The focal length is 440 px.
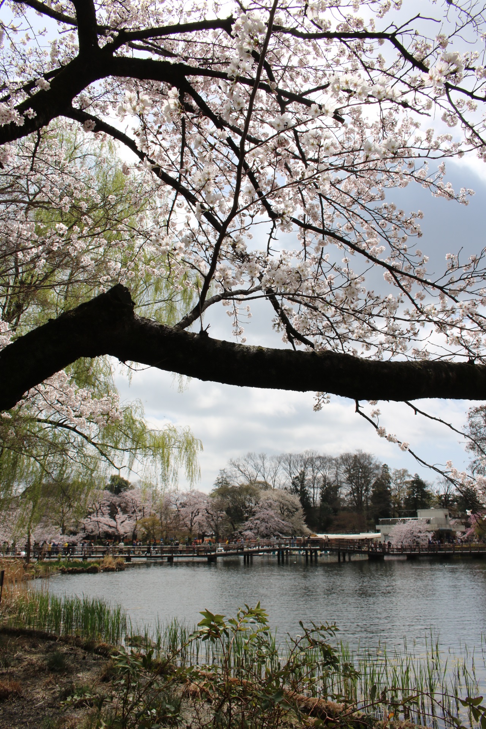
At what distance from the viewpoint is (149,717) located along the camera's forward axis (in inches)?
84.9

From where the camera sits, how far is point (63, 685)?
3504 mm

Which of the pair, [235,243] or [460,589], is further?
[460,589]

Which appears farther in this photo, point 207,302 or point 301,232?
point 301,232

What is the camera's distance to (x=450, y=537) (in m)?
37.0

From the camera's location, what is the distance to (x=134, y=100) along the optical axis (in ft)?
8.52

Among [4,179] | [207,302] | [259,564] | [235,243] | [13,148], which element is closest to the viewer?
[207,302]

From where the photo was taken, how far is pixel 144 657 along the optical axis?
234 cm

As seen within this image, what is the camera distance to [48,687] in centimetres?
344

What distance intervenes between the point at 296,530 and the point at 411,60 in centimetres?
4031

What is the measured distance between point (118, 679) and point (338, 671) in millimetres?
1157

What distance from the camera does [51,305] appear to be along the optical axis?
695cm

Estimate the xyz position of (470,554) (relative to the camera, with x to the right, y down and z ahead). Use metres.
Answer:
(15.47, 12.91, 30.20)

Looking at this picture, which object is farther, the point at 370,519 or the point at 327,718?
the point at 370,519

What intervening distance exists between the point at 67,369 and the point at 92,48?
6.54 m

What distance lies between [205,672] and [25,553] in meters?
27.5

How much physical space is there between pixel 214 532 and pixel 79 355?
3989 centimetres

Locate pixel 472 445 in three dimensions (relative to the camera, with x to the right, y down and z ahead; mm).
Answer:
(1786, 629, 3465)

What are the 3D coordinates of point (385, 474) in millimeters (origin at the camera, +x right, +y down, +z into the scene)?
(15296, 11802, 47562)

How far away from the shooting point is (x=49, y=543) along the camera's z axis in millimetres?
30062

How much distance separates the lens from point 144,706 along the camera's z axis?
246 centimetres

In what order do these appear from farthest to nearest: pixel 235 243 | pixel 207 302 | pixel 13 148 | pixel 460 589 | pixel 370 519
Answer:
pixel 370 519, pixel 460 589, pixel 13 148, pixel 235 243, pixel 207 302

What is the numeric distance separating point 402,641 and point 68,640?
6353 mm
